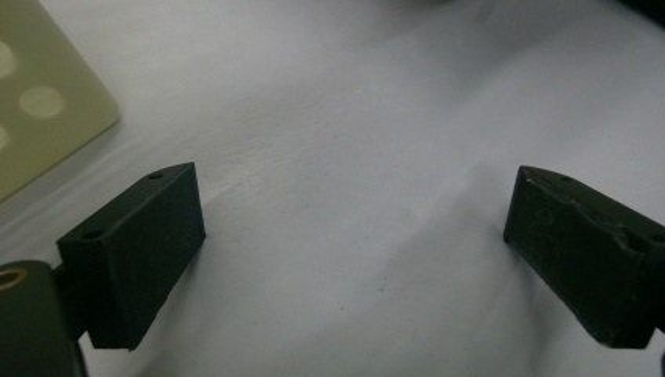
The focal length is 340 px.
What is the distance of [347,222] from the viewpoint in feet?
0.339

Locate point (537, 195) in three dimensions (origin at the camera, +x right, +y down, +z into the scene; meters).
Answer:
(0.048, 0.002, 0.080)

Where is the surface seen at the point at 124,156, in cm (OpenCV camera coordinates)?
(-6.8, -1.1, 11.0)

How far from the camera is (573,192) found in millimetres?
74

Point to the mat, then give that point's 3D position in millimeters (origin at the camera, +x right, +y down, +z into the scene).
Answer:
(353, 118), at (7, -24, 119)

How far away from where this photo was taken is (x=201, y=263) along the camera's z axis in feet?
0.319

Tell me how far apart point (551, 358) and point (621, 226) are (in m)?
0.046

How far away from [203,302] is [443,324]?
6.6 centimetres

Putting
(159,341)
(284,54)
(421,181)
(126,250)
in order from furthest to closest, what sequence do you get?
(284,54)
(421,181)
(159,341)
(126,250)

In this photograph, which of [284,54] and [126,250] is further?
[284,54]

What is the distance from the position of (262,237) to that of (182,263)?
25mm

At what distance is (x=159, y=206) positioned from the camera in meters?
0.072

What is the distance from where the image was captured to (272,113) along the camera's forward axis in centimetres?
11.9

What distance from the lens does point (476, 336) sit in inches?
3.57

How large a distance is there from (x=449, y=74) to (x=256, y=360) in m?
0.116

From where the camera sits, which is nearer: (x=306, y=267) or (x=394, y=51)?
(x=306, y=267)

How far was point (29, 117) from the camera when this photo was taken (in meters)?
0.091

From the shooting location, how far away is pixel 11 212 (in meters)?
0.101
